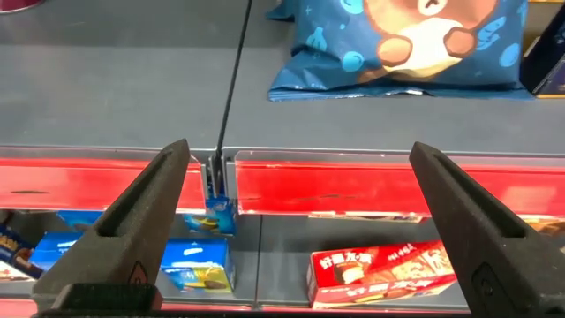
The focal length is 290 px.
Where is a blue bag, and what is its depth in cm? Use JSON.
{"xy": [380, 48], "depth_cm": 19.3}
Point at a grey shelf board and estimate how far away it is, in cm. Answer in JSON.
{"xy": [116, 66], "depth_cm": 26.4}
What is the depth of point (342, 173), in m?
0.193
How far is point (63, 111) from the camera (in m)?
0.227
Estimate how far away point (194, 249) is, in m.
0.444
